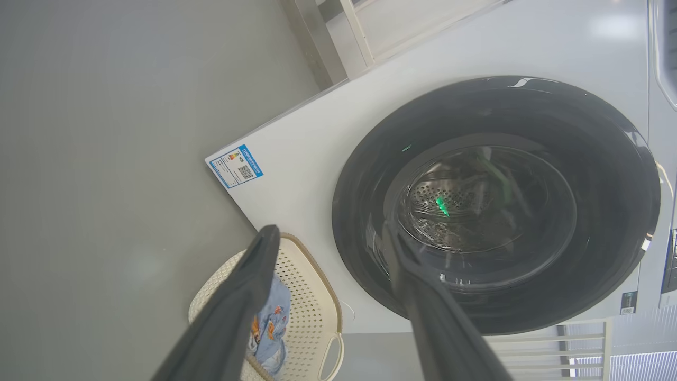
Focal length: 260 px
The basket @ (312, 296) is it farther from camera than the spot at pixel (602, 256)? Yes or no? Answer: Yes
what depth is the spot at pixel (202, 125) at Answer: 54.6 centimeters
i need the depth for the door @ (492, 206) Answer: 46.0 centimeters
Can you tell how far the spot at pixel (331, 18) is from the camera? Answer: 103.7 centimeters
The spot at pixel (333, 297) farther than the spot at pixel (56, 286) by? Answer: 27.9 centimeters
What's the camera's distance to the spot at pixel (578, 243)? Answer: 39.2 centimeters
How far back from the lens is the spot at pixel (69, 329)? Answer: 29.4 centimeters
